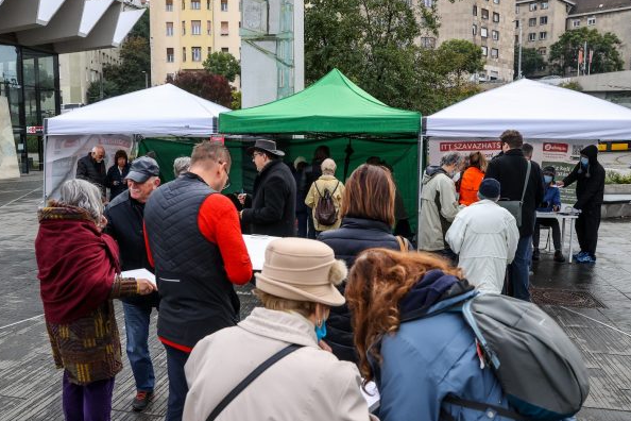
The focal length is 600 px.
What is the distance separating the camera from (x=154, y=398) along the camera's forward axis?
4.46 metres

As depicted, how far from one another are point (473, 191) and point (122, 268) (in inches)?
206

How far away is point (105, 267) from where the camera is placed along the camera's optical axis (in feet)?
10.2

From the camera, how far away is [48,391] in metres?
4.58

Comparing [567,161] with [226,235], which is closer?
[226,235]

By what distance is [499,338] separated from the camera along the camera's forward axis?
1.70 metres

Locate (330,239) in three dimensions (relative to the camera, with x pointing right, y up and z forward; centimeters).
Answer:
(8, -15, 304)

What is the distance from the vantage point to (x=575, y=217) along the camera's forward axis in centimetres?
936

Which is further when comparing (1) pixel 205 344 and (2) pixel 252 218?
(2) pixel 252 218

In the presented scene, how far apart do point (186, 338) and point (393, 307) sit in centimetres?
141

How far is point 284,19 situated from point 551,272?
21.2 ft

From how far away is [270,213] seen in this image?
5.64 m

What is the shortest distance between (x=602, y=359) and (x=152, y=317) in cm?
449

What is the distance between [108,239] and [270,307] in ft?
5.57

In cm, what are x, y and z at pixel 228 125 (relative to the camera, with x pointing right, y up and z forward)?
(-121, 118, 827)

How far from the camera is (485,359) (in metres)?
1.76

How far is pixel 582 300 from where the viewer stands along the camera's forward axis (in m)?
7.56

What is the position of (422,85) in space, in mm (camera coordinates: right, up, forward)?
(3740, 4393, 21164)

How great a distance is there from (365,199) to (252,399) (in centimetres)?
161

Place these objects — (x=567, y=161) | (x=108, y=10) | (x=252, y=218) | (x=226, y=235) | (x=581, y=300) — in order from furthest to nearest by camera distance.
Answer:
1. (x=108, y=10)
2. (x=567, y=161)
3. (x=581, y=300)
4. (x=252, y=218)
5. (x=226, y=235)

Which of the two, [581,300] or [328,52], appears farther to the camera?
[328,52]

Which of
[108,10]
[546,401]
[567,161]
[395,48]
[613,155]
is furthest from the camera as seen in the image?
[613,155]

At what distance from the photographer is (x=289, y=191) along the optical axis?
5.68 meters
